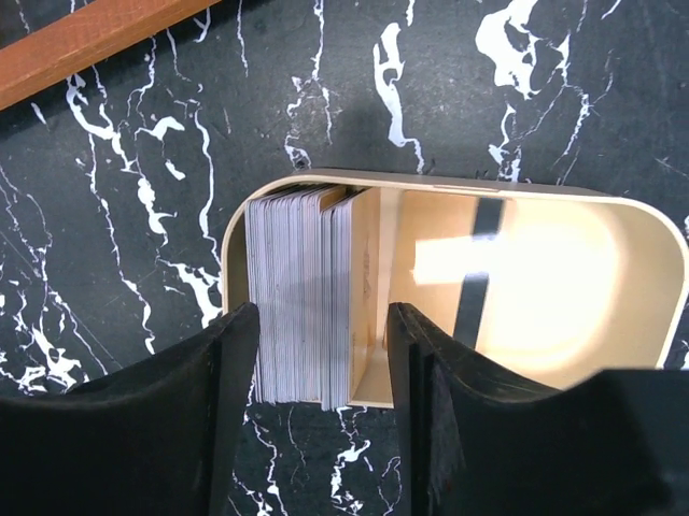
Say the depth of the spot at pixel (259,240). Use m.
0.154 m, roughly.
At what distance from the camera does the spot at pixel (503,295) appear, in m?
Somewhere near 0.212 m.
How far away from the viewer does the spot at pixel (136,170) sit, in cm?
Estimated at 20.7 cm.
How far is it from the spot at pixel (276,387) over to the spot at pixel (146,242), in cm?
Just about 10.6 cm.
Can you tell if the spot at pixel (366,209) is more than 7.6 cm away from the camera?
yes
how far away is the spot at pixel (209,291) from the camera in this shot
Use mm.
I'd estimate 225 mm.
